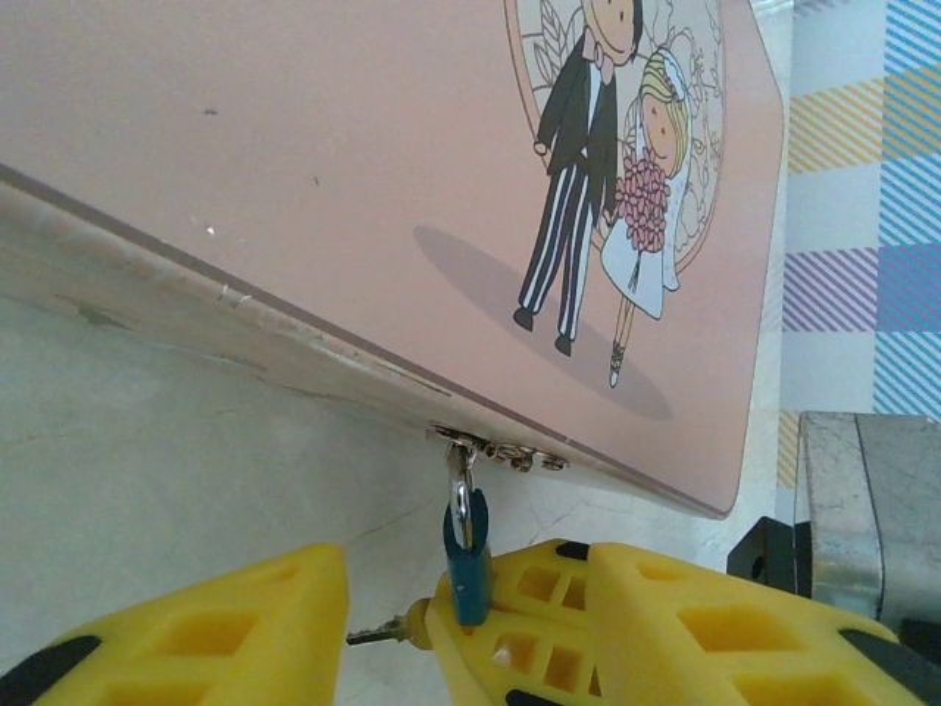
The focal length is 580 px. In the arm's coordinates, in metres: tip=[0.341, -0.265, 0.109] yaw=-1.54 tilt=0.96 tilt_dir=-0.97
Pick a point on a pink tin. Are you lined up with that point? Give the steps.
Pink tin: pixel (366, 178)
Where the gripper would land, going straight down: (202, 493)
Error right in the image ≈ -0.020 m (measured parallel to the ground, though from here the point appears right of the landing spot)
Error up in the image ≈ 0.060 m
Image right, in the arm's axes = (cos(yaw), sin(yaw)) = (cos(-1.54), sin(-1.54)) = (0.031, -1.000)
Image up, in the arm's axes = (-sin(yaw), cos(yaw)) = (1.000, 0.031)
Move = error right * image right + error up * image up = -0.020 * (0.031, -1.000) + 0.060 * (1.000, 0.031) = (0.059, 0.022) m
New position = tip + move = (0.341, -0.265) + (0.059, 0.022) = (0.400, -0.243) m
Distance to move = sqrt(0.059^2 + 0.022^2) = 0.063 m
Lined up (within 0.02 m)? 0.063 >= 0.02, so no
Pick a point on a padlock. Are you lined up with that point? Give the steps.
Padlock: pixel (469, 568)
Where the gripper would land, going straight down: (202, 493)
Error right in the image ≈ 0.039 m
Error up in the image ≈ -0.017 m
Image right, in the arm's axes = (cos(yaw), sin(yaw)) = (cos(-1.54), sin(-1.54)) = (0.031, -1.000)
Image up, in the arm's axes = (-sin(yaw), cos(yaw)) = (1.000, 0.031)
Move = error right * image right + error up * image up = 0.039 * (0.031, -1.000) + (-0.017) * (1.000, 0.031) = (-0.016, -0.040) m
New position = tip + move = (0.341, -0.265) + (-0.016, -0.040) = (0.325, -0.305) m
Distance to move = sqrt((-0.016)^2 + (-0.040)^2) = 0.043 m
Lined up (within 0.02 m)? 0.043 >= 0.02, so no
